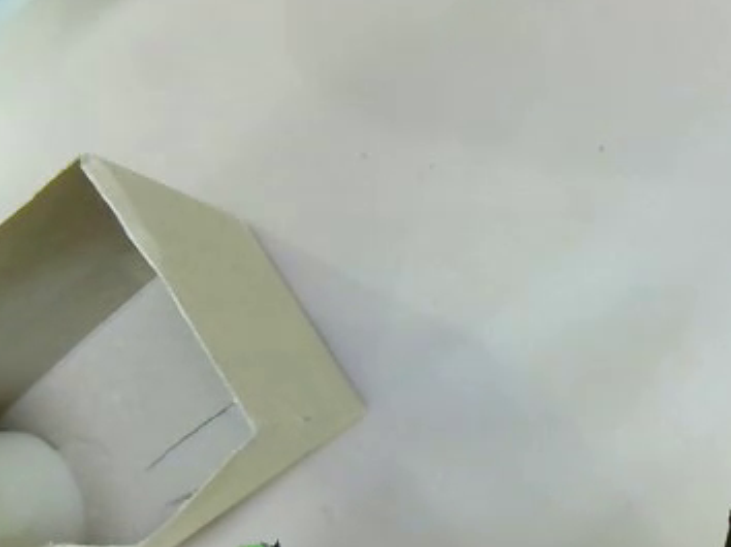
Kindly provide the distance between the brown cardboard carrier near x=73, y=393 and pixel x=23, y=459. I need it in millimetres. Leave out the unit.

32

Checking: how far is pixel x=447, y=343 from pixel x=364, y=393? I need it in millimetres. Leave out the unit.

31

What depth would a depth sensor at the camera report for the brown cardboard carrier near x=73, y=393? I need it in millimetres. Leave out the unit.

269

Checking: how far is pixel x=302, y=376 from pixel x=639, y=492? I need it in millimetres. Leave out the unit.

109

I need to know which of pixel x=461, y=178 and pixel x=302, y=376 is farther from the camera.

pixel x=461, y=178

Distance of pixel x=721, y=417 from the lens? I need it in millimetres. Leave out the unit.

209

